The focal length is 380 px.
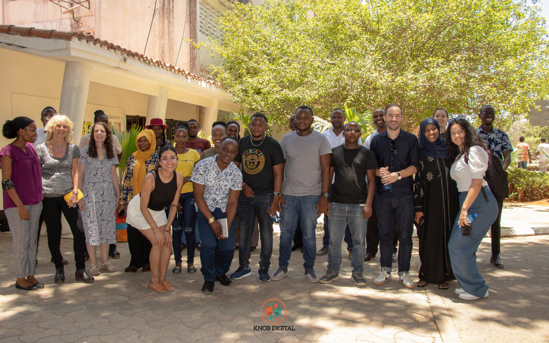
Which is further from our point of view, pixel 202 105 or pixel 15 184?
pixel 202 105

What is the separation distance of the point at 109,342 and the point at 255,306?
4.41 ft

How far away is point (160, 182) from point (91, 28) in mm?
12596

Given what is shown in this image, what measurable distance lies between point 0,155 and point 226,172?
93.3 inches

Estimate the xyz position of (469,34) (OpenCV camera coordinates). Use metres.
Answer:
(5.74, -4.02, 11.28)

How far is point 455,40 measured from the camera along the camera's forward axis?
37.6 feet

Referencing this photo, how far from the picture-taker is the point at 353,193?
4363 millimetres

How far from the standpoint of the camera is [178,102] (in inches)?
565

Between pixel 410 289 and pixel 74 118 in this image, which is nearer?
pixel 410 289

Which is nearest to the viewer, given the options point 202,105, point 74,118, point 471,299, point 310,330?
point 310,330

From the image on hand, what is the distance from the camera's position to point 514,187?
11500 mm

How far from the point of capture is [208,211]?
416 centimetres

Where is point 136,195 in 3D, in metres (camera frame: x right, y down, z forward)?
(-1.56, 0.27, 4.36)

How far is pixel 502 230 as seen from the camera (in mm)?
7078

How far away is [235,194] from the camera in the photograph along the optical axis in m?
4.29

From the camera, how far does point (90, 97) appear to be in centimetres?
1009

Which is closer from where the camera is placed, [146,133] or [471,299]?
[471,299]

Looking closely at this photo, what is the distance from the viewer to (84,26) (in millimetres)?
14203

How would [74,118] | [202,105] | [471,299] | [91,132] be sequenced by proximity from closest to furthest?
[471,299] < [91,132] < [74,118] < [202,105]

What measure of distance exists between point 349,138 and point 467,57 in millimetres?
9193

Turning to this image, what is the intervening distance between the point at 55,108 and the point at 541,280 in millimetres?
9656

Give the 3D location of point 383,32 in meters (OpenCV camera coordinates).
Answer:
(3.33, -4.24, 11.72)

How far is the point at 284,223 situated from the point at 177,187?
131 centimetres
